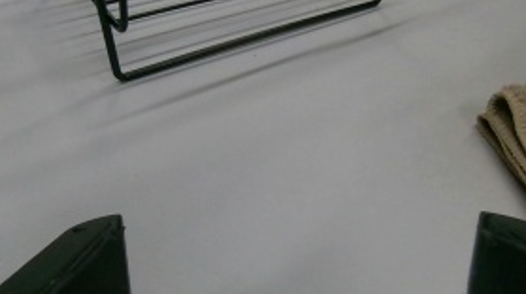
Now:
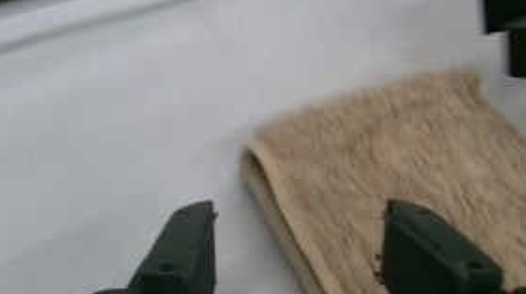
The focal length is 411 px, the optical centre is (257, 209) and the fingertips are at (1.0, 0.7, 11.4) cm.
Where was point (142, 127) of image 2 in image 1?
[392, 102]
